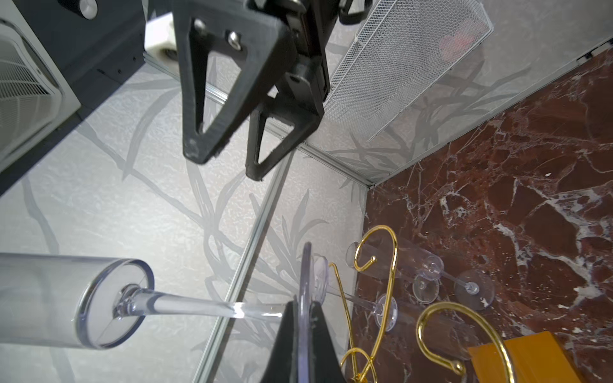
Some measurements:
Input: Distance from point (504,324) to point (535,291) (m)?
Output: 0.071
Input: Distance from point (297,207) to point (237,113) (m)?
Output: 0.701
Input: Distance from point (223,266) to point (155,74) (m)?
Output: 0.660
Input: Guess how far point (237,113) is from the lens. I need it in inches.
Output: 4.4
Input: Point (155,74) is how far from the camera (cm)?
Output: 74.6
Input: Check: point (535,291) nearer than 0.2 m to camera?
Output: no
